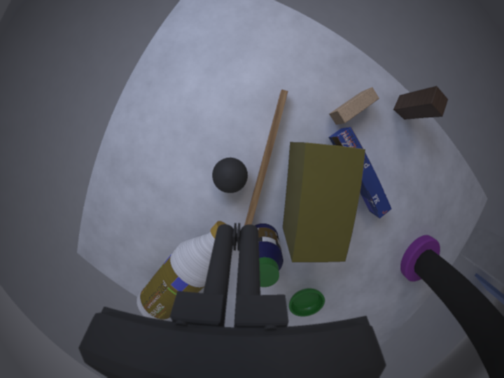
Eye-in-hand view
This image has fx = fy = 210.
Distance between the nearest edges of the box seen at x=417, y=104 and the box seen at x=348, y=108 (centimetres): 4.4
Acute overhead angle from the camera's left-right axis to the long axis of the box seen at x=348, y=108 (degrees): 36
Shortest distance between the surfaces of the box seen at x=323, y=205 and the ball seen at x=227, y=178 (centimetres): 5.0
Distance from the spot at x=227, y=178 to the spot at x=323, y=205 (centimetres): 10.6
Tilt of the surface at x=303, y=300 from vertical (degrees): 90
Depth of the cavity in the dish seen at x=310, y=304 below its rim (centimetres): 1.2
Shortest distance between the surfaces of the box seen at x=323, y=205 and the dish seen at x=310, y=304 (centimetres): 9.9
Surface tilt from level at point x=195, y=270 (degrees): 24
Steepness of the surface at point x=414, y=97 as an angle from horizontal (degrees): 90
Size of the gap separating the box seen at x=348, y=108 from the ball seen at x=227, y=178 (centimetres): 12.6
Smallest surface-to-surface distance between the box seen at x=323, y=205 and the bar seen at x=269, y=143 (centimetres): 2.0
